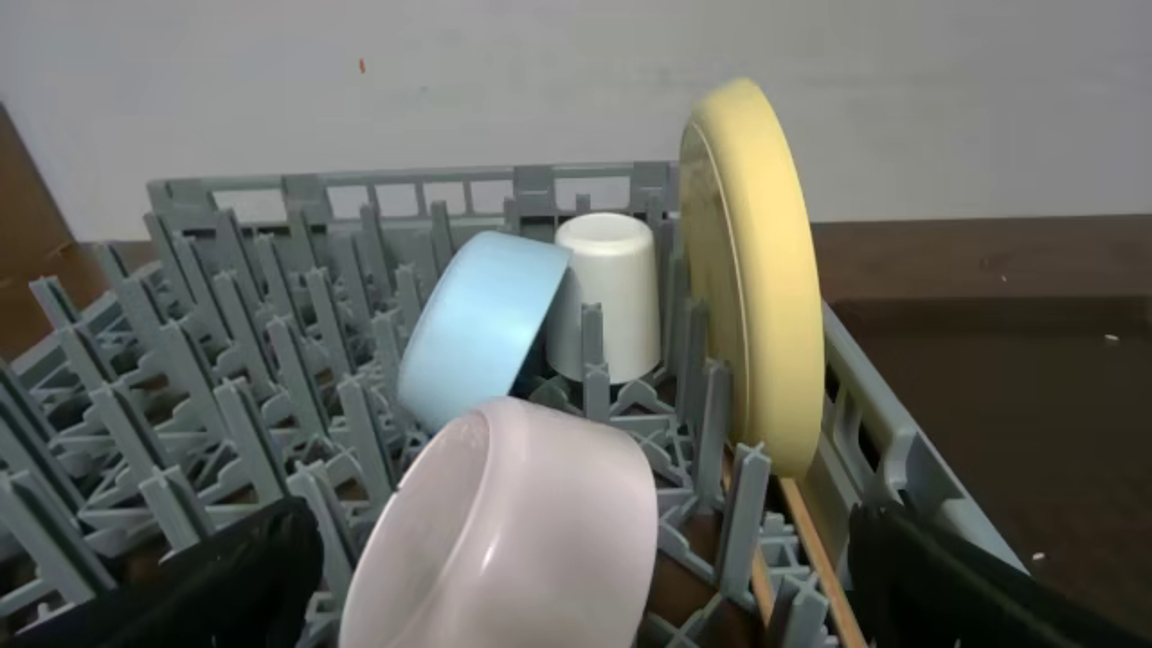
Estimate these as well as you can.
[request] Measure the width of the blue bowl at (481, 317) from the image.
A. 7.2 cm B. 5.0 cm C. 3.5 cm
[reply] B
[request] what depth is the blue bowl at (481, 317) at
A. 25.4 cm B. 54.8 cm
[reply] A
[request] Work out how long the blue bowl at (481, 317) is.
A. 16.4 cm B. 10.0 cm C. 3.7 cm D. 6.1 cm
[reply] B
